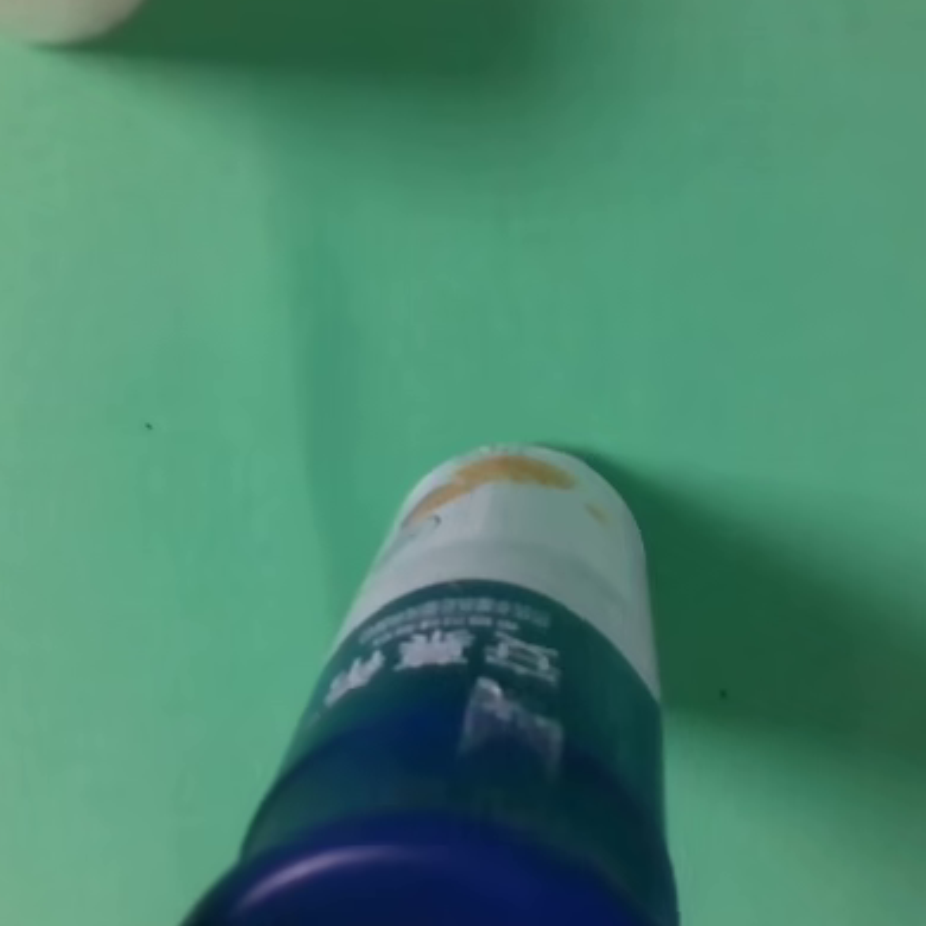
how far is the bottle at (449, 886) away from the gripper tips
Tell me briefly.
The Euclidean distance from the gripper fingertips to the bottle at (449, 886) is 0.4 centimeters.
